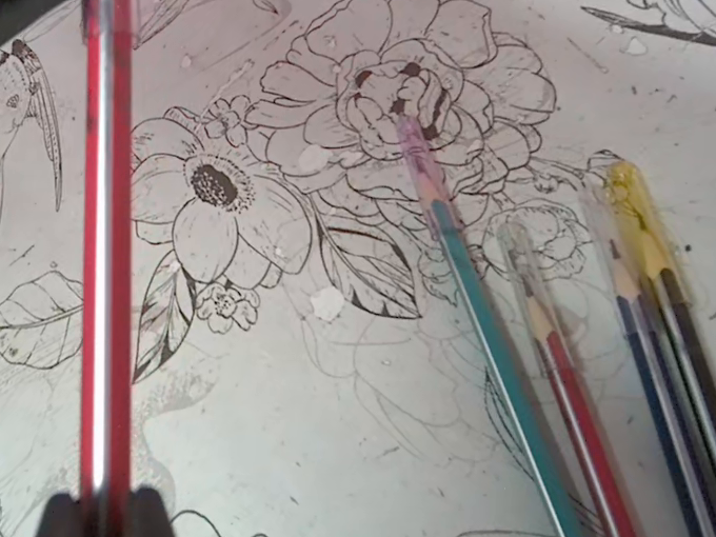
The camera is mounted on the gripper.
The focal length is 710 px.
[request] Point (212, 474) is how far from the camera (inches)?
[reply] I'd estimate 10.3 inches.
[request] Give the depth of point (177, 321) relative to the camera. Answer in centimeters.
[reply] It's roughly 28.0 centimeters from the lens.
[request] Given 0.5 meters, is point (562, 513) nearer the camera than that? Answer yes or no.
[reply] Yes.
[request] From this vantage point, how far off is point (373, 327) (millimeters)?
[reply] I'd say 275 millimeters.
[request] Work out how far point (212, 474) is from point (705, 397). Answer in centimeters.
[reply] That's roughly 14.6 centimeters.
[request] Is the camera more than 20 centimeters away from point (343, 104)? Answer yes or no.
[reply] Yes.
